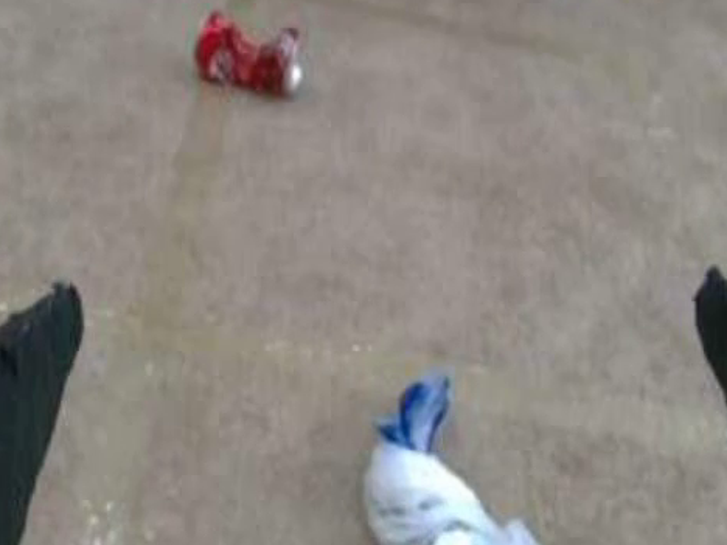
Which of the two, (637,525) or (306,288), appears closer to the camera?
(637,525)

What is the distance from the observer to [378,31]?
3.504ft

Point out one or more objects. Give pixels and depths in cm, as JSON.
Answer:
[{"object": "tissue", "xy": [460, 542], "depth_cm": 45.0}]

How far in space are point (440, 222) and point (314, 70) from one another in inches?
10.83

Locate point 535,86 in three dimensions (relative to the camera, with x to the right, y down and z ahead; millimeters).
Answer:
(230, -186, 1037)

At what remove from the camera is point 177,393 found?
21.80 inches

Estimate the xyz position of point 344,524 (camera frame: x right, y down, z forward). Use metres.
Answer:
(-0.013, 0.128, 0.503)

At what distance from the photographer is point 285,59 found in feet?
2.818

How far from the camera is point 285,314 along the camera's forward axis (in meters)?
0.637

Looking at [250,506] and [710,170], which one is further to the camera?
[710,170]

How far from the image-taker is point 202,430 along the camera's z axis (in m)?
0.535

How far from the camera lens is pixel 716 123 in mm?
1060

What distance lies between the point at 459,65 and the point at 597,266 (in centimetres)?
35.7

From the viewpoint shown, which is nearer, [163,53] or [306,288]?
[306,288]

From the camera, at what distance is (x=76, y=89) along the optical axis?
826 millimetres

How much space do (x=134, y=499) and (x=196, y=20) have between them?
24.55 inches

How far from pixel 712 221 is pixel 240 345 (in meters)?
0.568

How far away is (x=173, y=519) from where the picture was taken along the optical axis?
481 millimetres
